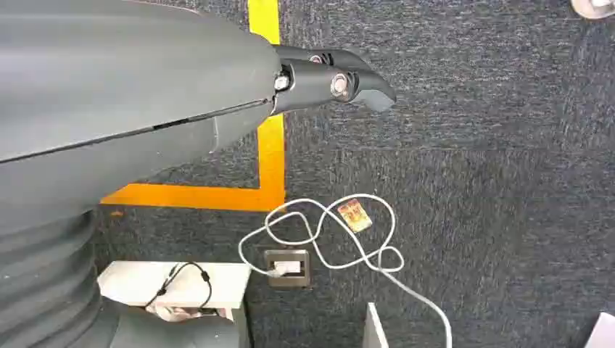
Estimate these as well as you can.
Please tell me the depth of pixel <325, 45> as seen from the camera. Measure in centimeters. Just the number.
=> 39.7
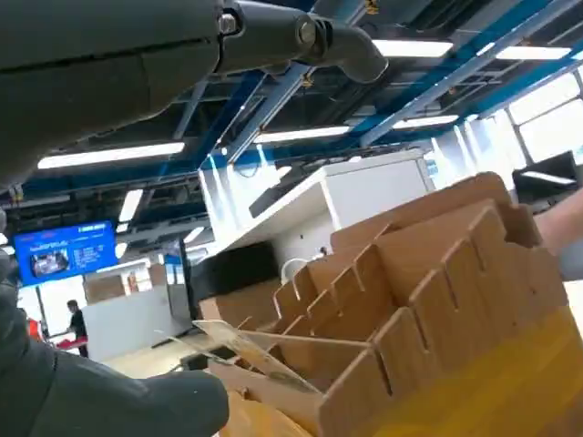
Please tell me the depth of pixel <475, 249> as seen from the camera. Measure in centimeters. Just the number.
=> 17.9
